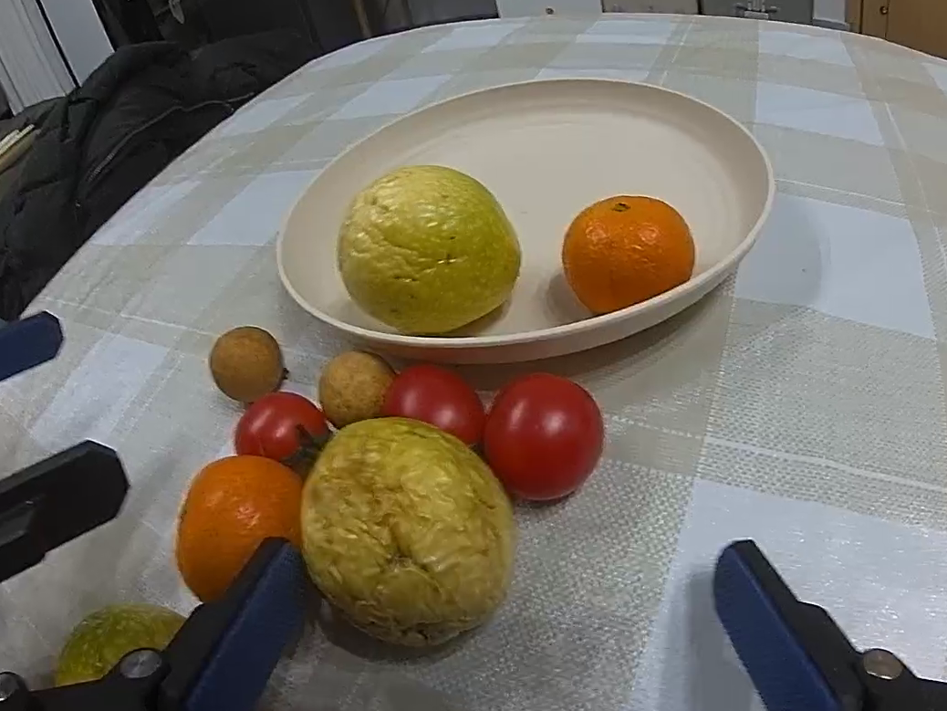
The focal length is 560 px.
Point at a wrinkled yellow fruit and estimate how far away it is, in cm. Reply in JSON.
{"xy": [429, 249], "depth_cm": 16.1}
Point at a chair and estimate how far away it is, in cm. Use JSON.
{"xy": [118, 133], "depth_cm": 59.7}
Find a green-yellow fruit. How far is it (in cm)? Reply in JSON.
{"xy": [115, 640], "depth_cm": 9.2}
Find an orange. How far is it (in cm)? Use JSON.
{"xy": [629, 252], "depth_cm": 15.7}
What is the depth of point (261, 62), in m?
0.814
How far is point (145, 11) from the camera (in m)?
2.039
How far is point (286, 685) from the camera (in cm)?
12.8
